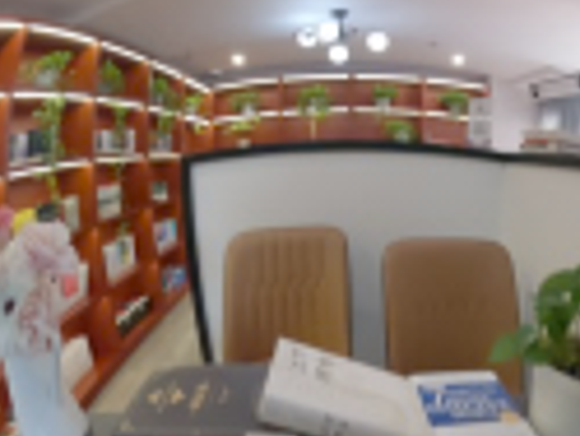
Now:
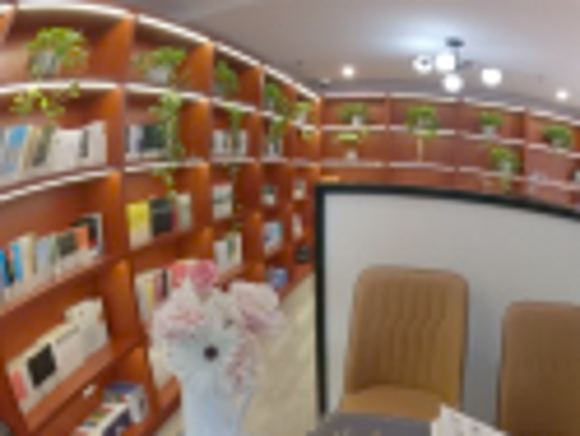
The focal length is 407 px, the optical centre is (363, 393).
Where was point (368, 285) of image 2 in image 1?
[238, 251]
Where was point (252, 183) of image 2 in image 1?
[141, 181]
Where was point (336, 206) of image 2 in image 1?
[203, 175]
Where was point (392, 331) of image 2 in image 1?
[268, 297]
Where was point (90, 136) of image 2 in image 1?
out of view
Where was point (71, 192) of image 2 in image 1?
out of view
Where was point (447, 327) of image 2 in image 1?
[328, 283]
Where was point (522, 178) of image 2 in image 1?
hidden
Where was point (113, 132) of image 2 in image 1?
out of view
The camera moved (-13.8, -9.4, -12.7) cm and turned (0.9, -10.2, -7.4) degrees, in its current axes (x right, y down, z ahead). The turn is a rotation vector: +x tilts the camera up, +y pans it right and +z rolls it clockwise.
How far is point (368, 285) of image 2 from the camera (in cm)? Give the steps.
Match in image 1: (238, 251)
Lens distortion: too large to triangulate
Depth ~ 138.1 cm
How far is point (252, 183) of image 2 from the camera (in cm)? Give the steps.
Match in image 1: (141, 181)
Lens distortion: too large to triangulate
Depth ~ 280.0 cm
